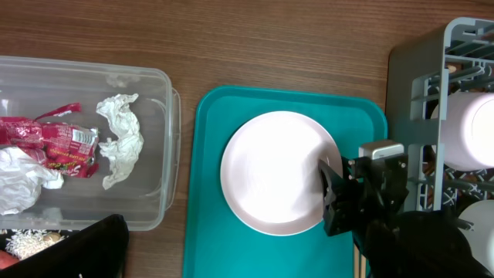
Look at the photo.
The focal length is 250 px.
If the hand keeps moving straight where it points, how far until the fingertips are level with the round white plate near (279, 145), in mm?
Around 279 mm forward.

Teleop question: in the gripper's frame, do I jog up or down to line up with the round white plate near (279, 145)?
Move down.

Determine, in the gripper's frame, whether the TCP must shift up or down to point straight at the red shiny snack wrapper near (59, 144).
It's down in the gripper's frame.

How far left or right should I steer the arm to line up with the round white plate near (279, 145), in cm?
It comes to 5 cm right.

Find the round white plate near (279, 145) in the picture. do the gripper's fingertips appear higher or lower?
The gripper's fingertips are lower in the picture.

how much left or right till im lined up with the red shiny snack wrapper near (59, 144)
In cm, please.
Maybe 27 cm left.

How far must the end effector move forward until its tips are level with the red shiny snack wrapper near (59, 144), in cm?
Close to 24 cm.

